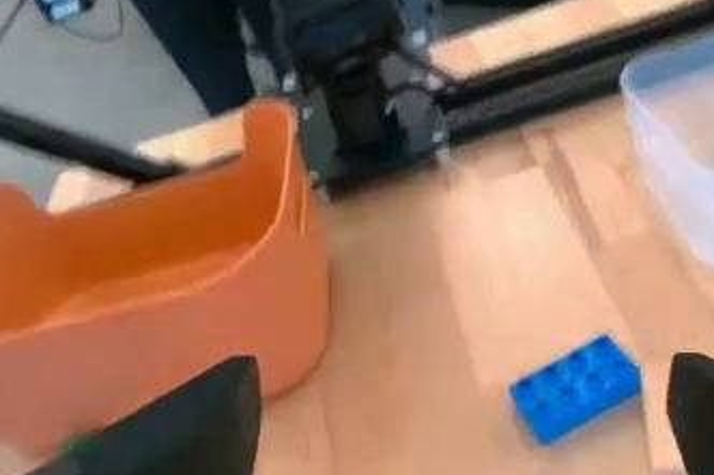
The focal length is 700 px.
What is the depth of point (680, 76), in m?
0.526
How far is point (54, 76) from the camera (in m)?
3.005
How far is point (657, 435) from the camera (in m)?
0.333
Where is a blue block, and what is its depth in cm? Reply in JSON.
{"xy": [588, 383], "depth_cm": 36.2}
